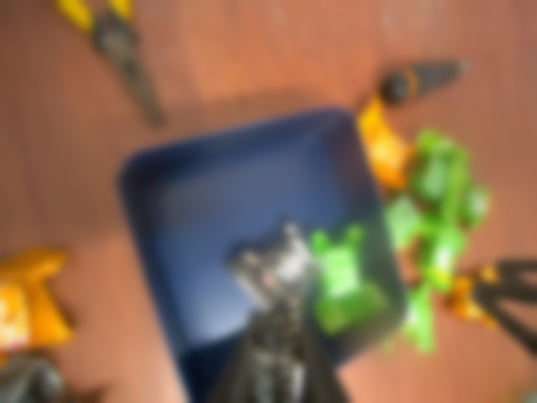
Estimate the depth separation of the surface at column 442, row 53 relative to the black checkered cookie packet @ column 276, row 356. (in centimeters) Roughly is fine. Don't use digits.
Twenty-three centimetres.
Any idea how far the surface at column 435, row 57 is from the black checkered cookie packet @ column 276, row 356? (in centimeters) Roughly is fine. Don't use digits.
Forty centimetres.
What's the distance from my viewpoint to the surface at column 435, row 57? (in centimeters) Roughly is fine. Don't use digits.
Thirty centimetres.
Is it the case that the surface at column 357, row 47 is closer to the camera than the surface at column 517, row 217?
Yes.
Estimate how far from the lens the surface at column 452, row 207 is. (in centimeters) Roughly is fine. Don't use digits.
Twenty-six centimetres.
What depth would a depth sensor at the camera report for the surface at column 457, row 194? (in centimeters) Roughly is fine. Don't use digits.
Twenty-six centimetres.
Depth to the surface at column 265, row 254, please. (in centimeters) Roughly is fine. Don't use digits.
Twenty-one centimetres.
